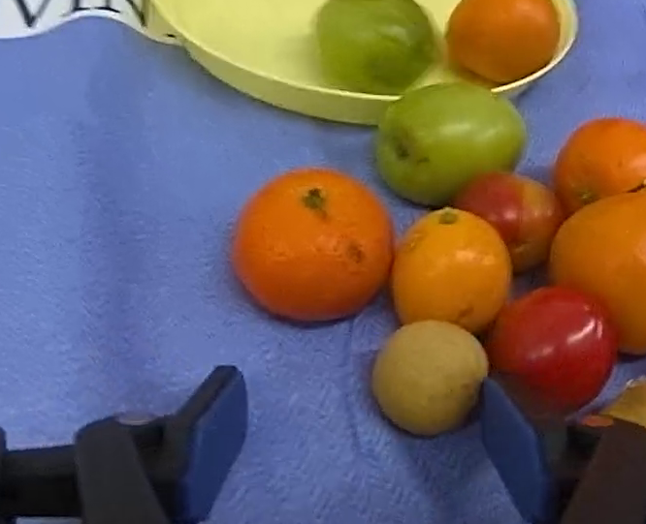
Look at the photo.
Input: How far from the camera would you say the spot at pixel 117,303 is (inches)?
Output: 7.1 inches
Input: distance camera the spot at pixel 356,436
(Unit: inches)
Output: 6.4 inches
Input: Which one is farther, camera-wise: the spot at pixel 582,55 or the spot at pixel 519,430?
Output: the spot at pixel 582,55
Input: Tell me the distance between the spot at pixel 441,335 and the spot at pixel 356,436. (Unit: inches)
Output: 1.2 inches
Input: camera to the spot at pixel 624,449 distance pls
(Unit: inches)
Output: 3.6 inches
